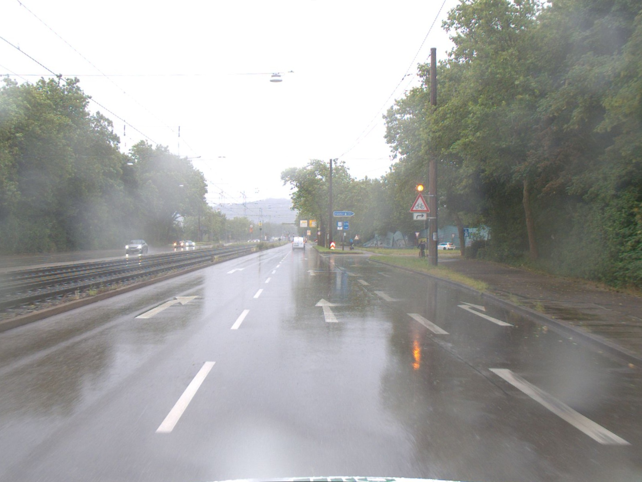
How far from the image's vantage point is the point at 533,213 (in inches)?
1335

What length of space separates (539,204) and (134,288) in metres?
21.1

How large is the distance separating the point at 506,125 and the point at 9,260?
37640 mm

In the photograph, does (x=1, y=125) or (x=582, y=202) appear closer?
(x=582, y=202)

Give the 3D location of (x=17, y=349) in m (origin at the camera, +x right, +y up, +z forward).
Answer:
(-4.24, -1.44, 8.99)

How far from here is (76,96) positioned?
68.4m

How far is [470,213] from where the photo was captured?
199 ft

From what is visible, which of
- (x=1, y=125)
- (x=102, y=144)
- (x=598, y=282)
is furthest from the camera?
(x=102, y=144)

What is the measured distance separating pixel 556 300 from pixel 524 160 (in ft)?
41.7

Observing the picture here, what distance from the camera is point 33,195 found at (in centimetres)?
6253

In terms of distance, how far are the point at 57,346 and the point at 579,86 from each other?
70.5 ft

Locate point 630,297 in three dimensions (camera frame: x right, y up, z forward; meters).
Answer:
(8.15, -1.42, 17.22)

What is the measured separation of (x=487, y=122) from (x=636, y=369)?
71.8ft

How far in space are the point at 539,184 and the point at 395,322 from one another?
13.1m

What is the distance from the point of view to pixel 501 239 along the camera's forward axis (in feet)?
136

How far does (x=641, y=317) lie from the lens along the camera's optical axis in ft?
42.8

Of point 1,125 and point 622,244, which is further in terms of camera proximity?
point 1,125

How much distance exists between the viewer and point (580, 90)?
941 inches

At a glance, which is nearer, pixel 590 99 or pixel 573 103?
pixel 590 99

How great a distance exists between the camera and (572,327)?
11.7 meters

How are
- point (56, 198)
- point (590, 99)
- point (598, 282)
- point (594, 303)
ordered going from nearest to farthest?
point (594, 303), point (598, 282), point (590, 99), point (56, 198)

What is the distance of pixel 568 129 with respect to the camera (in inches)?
1013

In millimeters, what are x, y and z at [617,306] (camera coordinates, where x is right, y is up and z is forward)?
(6783, -1426, 14938)
